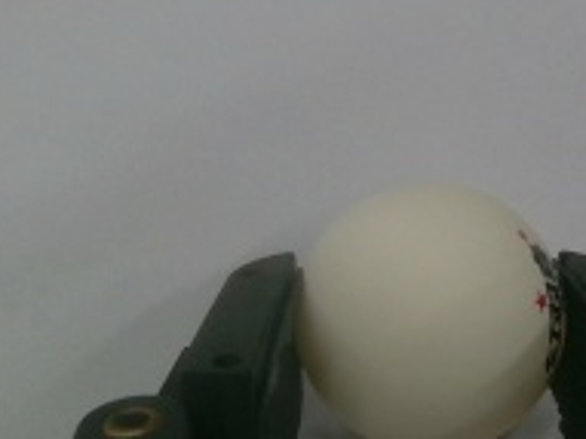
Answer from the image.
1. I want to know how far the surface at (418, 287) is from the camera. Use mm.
70 mm.
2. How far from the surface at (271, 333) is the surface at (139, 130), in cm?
8 cm.
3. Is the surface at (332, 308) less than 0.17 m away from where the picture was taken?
Yes.
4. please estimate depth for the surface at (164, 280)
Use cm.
12 cm.
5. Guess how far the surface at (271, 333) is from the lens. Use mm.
78 mm.
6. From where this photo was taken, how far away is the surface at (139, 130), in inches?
6 in.
